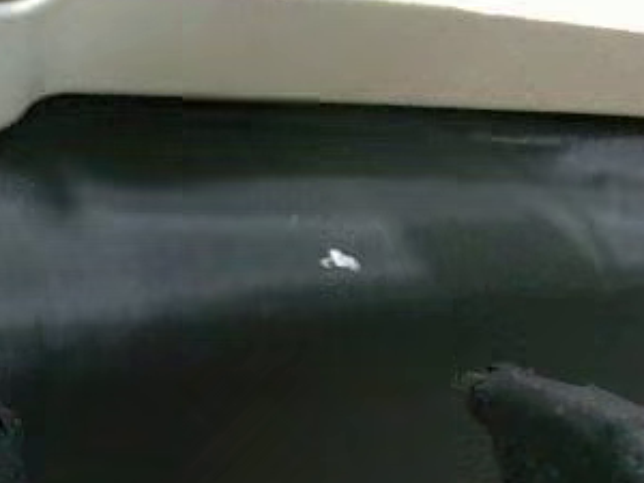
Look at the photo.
Input: Depth comparison between the surface at column 542, row 252 and the surface at column 293, row 355: which is farther?
Output: The surface at column 542, row 252
Input: Depth comparison between the surface at column 342, row 230 and the surface at column 623, row 99: which is farther?
Output: The surface at column 623, row 99
Input: Depth comparison between the surface at column 187, row 312 and the surface at column 209, row 110: which is farther?
Output: The surface at column 209, row 110
